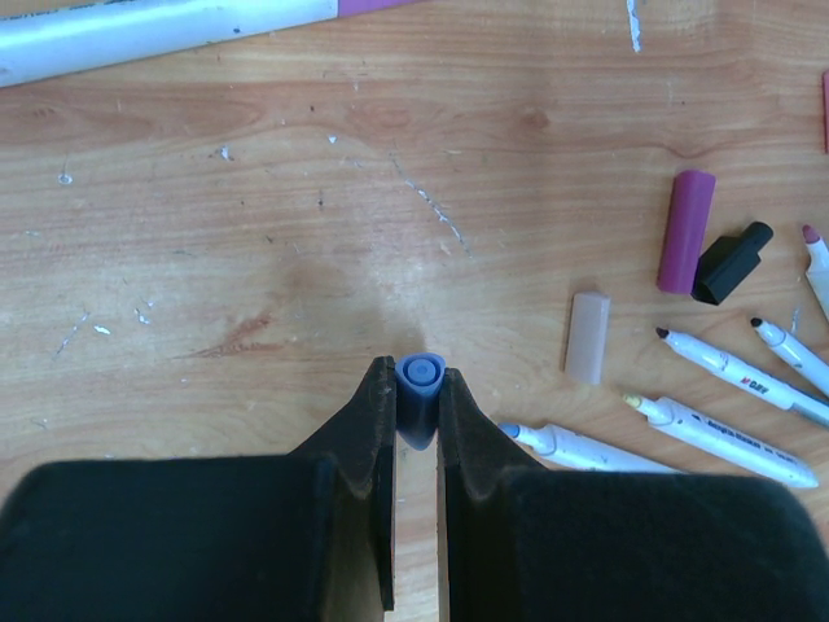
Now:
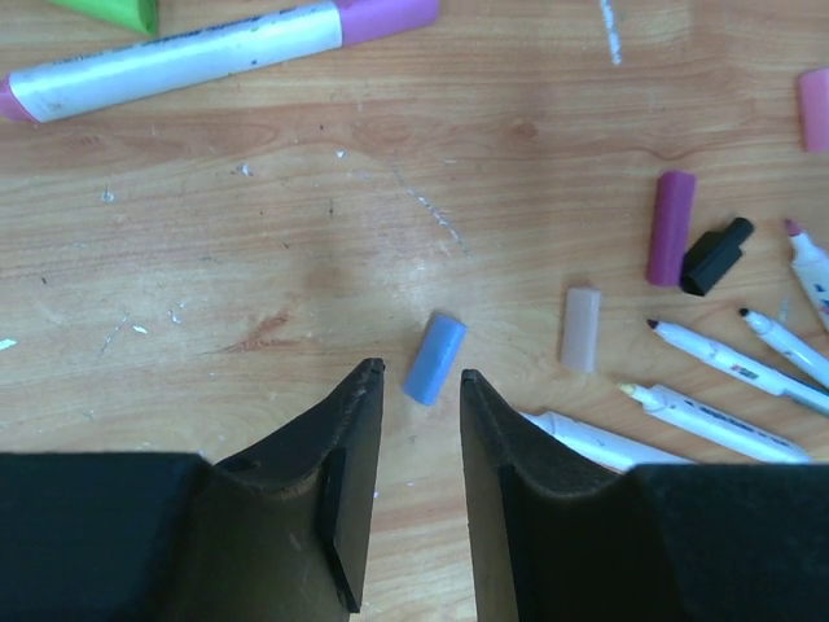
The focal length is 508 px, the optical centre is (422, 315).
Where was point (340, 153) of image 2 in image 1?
[332, 138]
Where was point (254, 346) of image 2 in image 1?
[232, 350]
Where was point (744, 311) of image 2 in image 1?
[756, 321]
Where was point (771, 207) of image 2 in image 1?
[788, 212]
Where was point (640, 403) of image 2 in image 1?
[645, 416]
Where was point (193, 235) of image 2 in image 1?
[164, 225]
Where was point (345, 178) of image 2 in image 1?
[337, 166]
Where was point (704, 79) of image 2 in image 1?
[726, 72]
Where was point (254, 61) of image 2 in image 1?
[237, 29]
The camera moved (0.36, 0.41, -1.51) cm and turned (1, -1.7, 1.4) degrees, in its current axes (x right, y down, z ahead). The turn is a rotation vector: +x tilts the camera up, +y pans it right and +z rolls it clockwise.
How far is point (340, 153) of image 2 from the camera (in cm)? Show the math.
Same point in image 1: (332, 138)
Lens distortion: small
Without the rotation = (332, 138) rotated by (-1, 1.7, -1.4) degrees = (344, 151)
Parallax in x = 344 - 340 = 4 px, too small to triangulate
Estimated depth ~ 16.0 cm
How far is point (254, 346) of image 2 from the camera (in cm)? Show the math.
Same point in image 1: (232, 350)
Lens distortion: small
Without the rotation = (232, 350) rotated by (-1, 1.7, -1.4) degrees = (250, 363)
Parallax in y = 363 - 346 = 17 px
Pixels from centre = 363 - 315 = 48 px
Depth = (focal length * move down - pixels from centre * move ahead) / parallax = (508 * 0.41 - 48 * (-1.51)) / 17 = (208.28 - (-72.48)) / 17 = 280.76 / 17 = 16.5 cm
